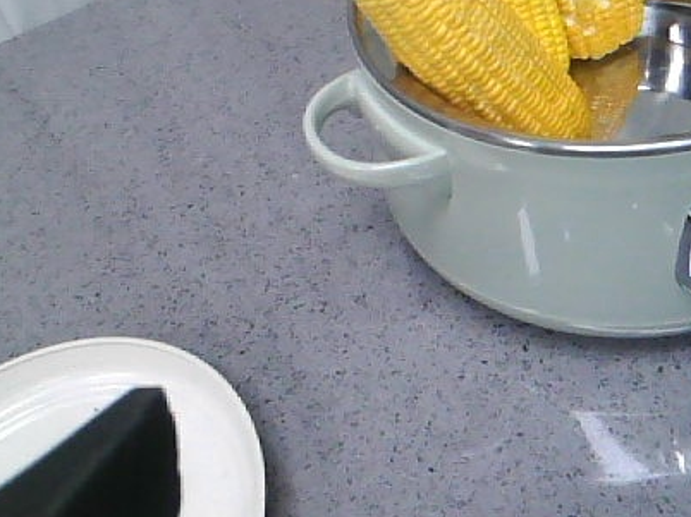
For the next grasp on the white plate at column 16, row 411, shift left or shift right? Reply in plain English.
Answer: Measured against the claw, the white plate at column 16, row 411 lies left.
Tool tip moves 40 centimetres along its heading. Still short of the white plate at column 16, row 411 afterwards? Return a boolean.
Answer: False
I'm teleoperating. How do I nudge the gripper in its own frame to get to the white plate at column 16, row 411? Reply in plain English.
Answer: Using the gripper's own axes, the move from the fingertips to the white plate at column 16, row 411 is 19.8 centimetres left, 16.1 centimetres down and 24.8 centimetres forward.
